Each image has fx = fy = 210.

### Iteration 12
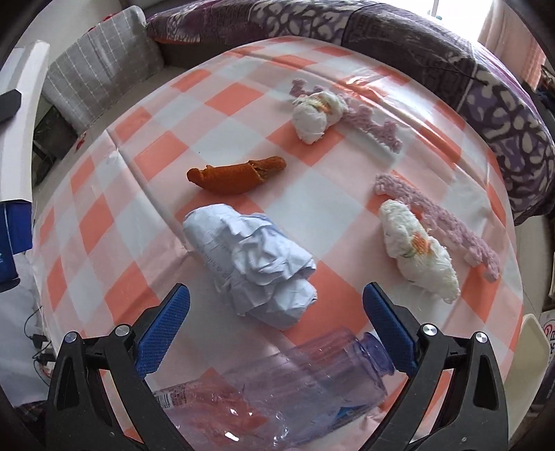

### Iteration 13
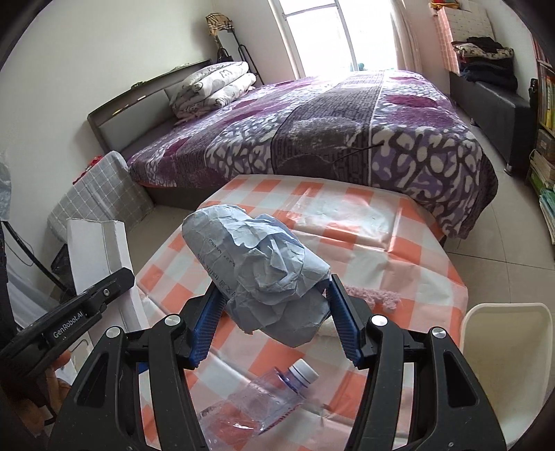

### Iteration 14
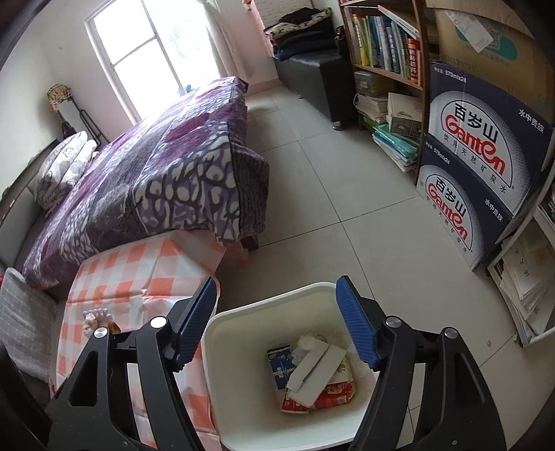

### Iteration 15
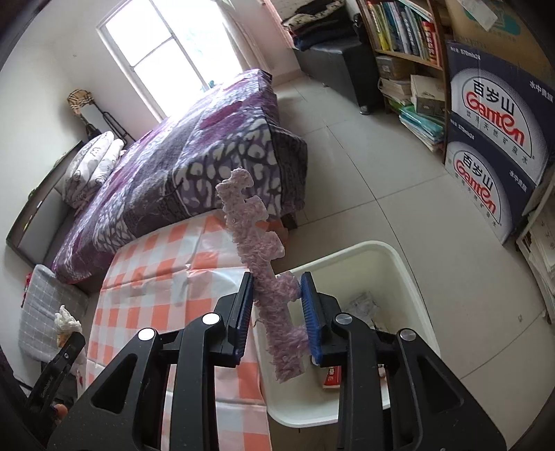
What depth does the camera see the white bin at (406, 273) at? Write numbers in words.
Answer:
Two hundred thirty-six millimetres.
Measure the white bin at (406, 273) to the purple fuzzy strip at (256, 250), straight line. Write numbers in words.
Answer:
Two hundred thirteen millimetres.
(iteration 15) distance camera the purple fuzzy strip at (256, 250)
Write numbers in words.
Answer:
One hundred thirty millimetres.
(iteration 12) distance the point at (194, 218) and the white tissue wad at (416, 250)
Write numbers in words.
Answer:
One hundred forty-three millimetres.
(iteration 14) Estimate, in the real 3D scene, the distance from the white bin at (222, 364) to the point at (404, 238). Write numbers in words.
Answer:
Five hundred seventy-four millimetres.
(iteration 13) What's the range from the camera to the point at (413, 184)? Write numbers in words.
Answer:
Three hundred eighty-two millimetres.
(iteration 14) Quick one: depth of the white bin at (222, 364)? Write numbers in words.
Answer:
Two hundred seventy-three millimetres.
